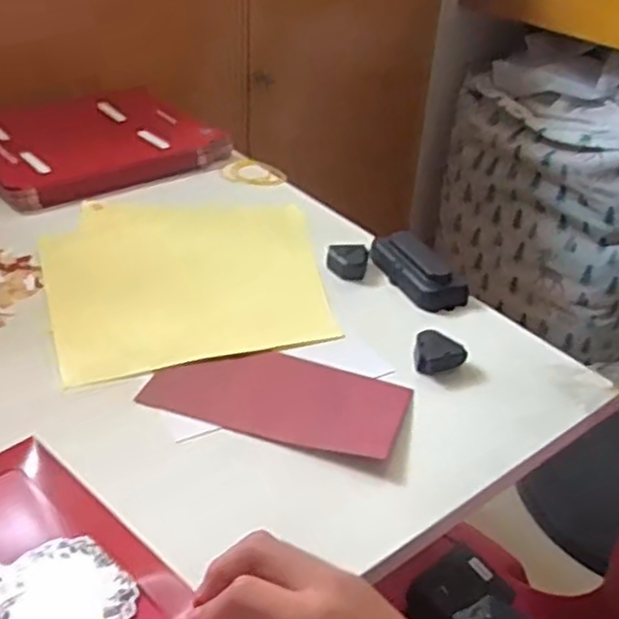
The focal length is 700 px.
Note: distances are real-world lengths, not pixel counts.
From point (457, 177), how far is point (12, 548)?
50.94 inches

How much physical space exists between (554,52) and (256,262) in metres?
0.976

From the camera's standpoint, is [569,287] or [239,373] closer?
[239,373]

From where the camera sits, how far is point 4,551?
1.193 feet

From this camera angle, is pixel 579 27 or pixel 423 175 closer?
pixel 579 27

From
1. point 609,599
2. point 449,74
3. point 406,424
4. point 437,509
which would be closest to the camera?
point 437,509

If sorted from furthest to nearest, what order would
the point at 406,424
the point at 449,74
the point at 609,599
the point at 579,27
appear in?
the point at 449,74 > the point at 579,27 > the point at 609,599 > the point at 406,424

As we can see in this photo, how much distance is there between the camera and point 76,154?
2.536 feet

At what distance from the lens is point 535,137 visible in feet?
4.371

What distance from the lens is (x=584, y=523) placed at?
125.1 centimetres

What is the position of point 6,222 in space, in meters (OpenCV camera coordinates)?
(-0.281, -0.080, 0.679)

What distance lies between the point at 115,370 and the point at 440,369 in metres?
0.241

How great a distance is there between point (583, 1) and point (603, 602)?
40.64 inches

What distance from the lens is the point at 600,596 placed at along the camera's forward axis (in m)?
0.630

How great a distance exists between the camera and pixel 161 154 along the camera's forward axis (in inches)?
31.50

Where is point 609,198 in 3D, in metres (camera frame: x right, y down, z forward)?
(0.549, -0.204, 1.269)

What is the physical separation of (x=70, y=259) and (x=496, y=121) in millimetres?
1003

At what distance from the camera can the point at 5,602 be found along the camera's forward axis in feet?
1.107

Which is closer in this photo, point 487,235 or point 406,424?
point 406,424

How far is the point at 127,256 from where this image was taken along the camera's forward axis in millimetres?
648

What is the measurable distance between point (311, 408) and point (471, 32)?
112.7 centimetres

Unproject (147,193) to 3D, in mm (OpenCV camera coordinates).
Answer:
(-167, -120, 750)

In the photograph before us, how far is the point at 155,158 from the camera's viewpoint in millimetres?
793
